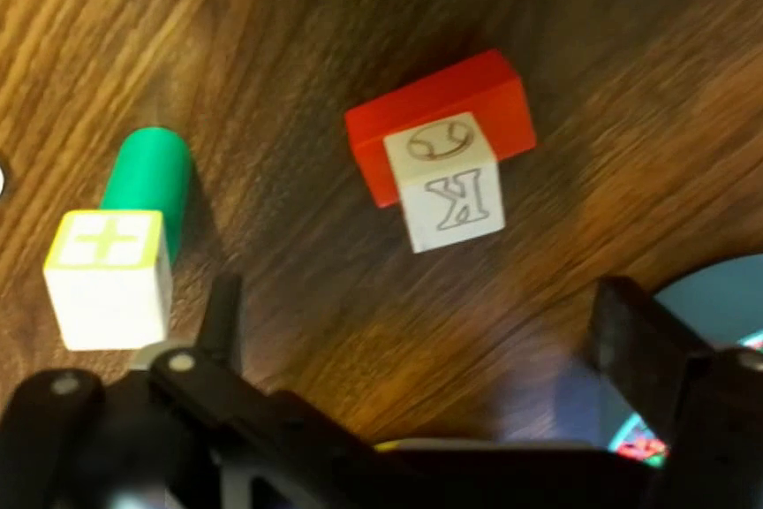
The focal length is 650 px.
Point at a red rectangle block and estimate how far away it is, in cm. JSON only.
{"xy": [476, 87], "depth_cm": 21.9}
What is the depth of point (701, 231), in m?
0.293
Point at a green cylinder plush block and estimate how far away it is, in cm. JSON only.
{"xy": [150, 177], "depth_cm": 22.1}
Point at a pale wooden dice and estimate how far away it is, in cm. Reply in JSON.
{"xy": [107, 269], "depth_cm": 17.6}
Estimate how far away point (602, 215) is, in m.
0.283
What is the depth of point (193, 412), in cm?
10.3
